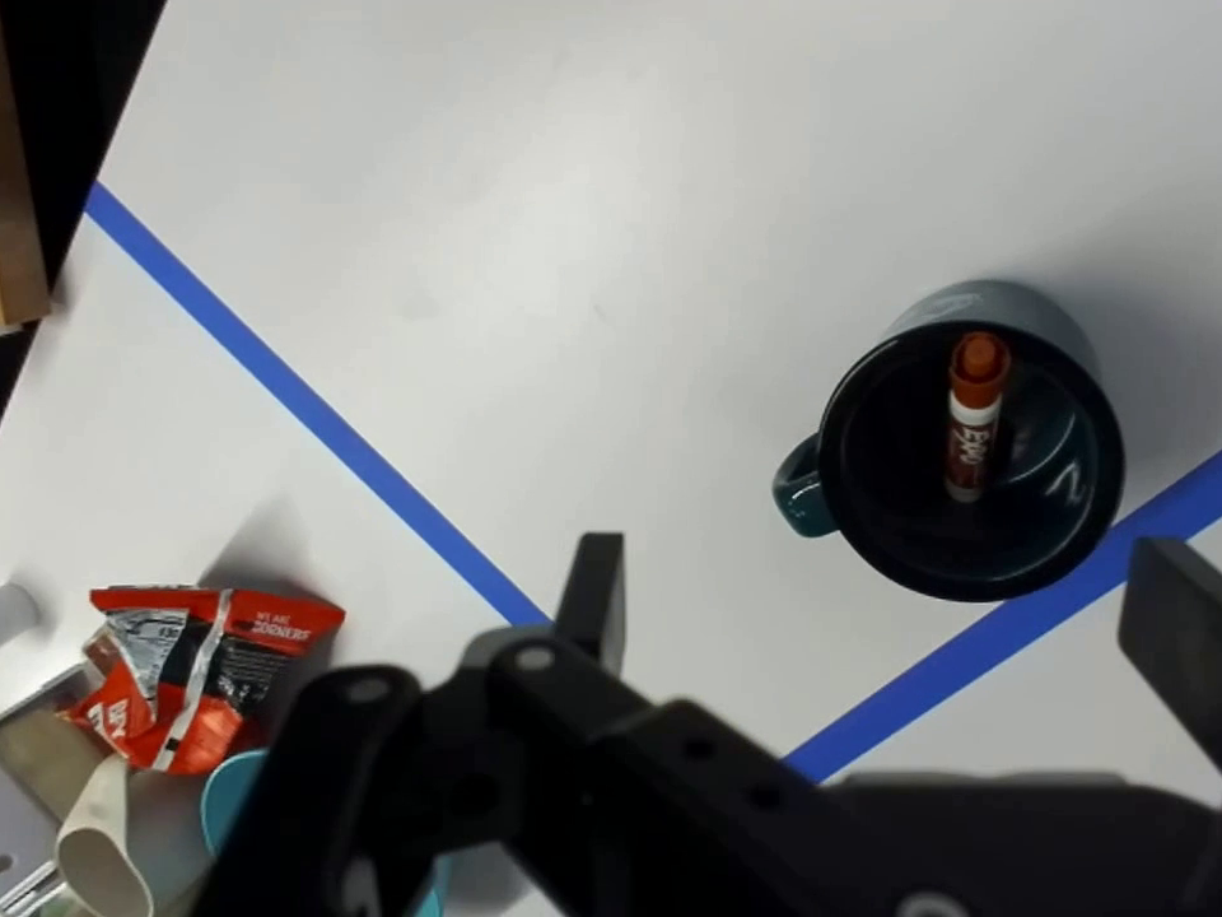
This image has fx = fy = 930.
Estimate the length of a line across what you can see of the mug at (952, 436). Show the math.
Physical size ~ 10.2 cm
Edges: (854, 366), (1098, 541)
Size in pixels = sqrt((1098 - 854)**2 + (541 - 366)**2) = 300 px
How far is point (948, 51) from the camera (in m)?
0.360
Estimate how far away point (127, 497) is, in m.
0.615
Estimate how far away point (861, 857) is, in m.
0.074
